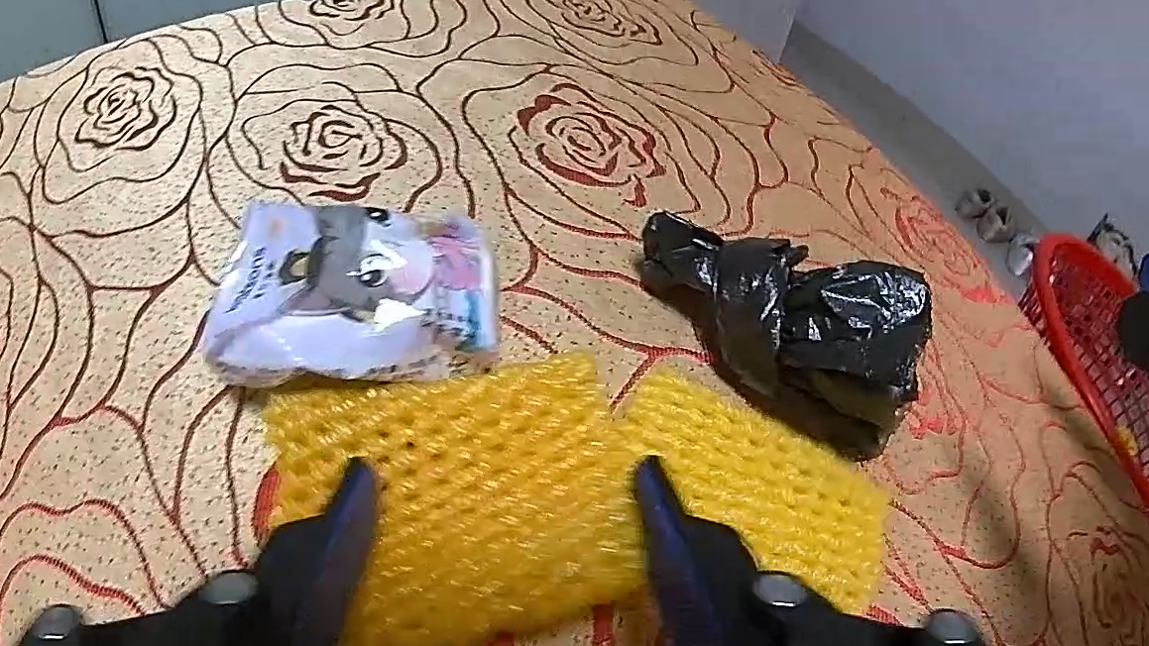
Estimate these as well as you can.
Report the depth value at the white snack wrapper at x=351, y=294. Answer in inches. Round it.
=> Approximately 5 inches.
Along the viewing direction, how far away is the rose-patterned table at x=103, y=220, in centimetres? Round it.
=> Approximately 19 centimetres.
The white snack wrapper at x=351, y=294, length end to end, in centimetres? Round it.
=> Approximately 7 centimetres.
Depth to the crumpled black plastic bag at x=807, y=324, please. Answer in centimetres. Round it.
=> Approximately 14 centimetres.
